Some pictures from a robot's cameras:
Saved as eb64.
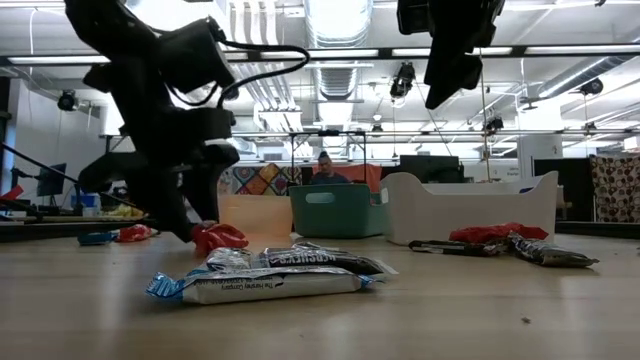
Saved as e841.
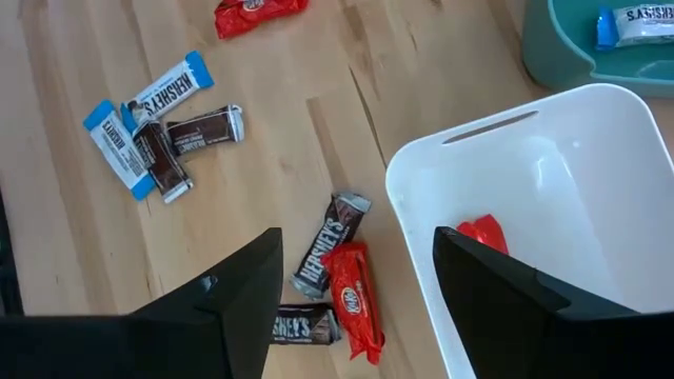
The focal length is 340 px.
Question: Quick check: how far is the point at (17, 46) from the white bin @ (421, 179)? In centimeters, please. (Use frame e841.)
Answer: 42.1 centimeters

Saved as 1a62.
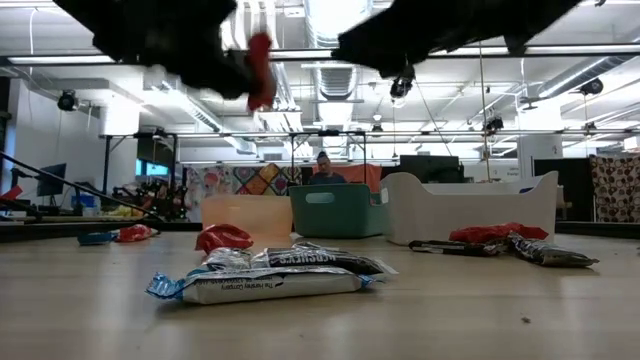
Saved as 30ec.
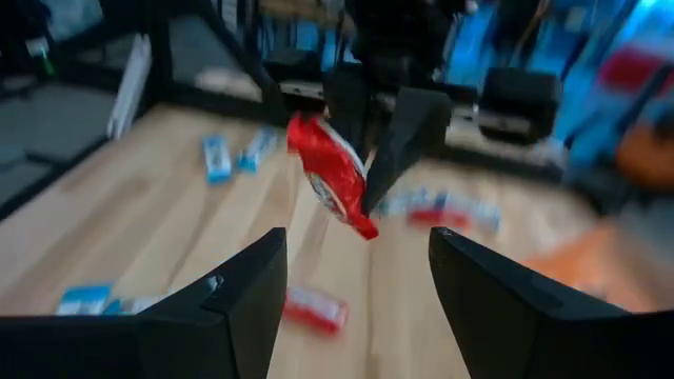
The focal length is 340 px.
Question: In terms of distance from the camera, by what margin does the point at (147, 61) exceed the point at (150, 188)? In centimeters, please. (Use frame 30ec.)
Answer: 10.4 centimeters

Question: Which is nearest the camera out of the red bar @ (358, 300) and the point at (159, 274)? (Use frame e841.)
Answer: The red bar @ (358, 300)

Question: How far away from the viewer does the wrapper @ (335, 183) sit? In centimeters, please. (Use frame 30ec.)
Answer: 17.3 centimeters

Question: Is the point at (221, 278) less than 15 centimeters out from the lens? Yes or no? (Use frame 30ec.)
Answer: Yes

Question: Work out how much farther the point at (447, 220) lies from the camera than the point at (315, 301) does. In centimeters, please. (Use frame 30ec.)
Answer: 14.7 centimeters

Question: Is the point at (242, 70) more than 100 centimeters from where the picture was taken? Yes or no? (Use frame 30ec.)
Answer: No

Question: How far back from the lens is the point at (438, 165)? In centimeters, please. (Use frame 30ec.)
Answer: 57.3 centimeters

